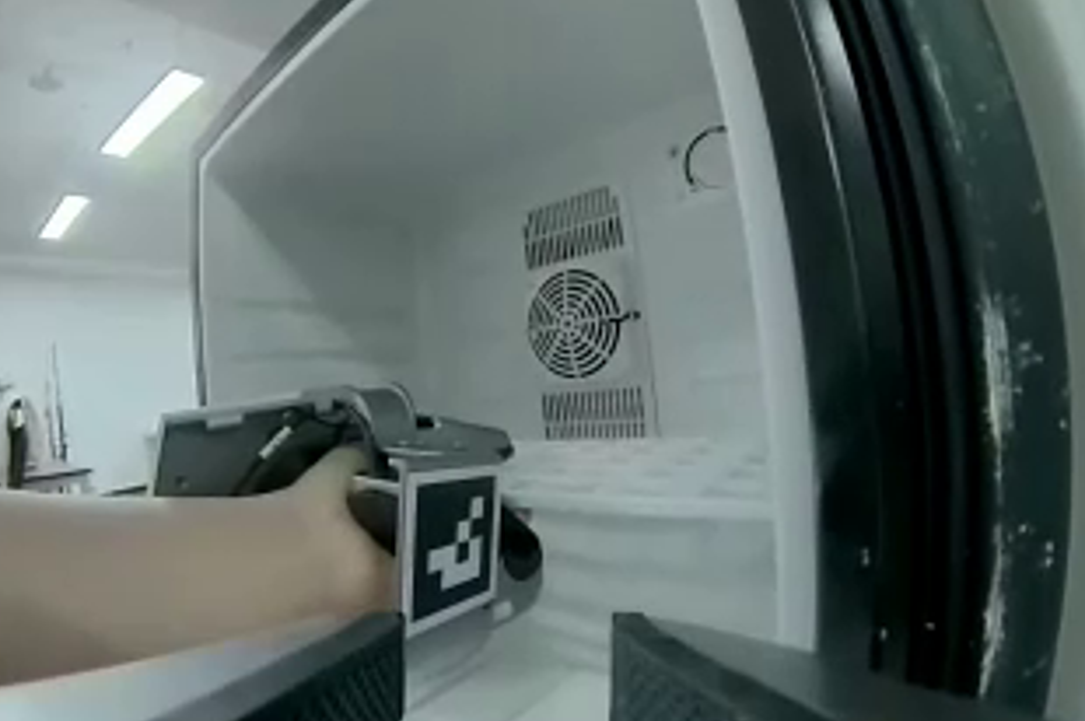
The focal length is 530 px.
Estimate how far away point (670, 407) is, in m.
0.337
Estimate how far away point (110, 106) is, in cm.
270.4
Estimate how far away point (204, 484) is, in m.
0.193
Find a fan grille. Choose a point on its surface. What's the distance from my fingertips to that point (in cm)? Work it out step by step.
Where the fingertips would meet: pixel (474, 604), depth: about 10.7 cm
Fan grille: pixel (579, 320), depth: about 37.7 cm
Ahead = object depth - fingertip depth = 37.7 - 10.7 = 27.0 cm
Right of the fingertips: about 5.9 cm
Down from the fingertips: about -7.9 cm
Total distance = sqrt(ahead^2 + right^2 + down^2) = sqrt(27.0^2 + 5.9^2 + (-7.9)^2) = 28.7 cm
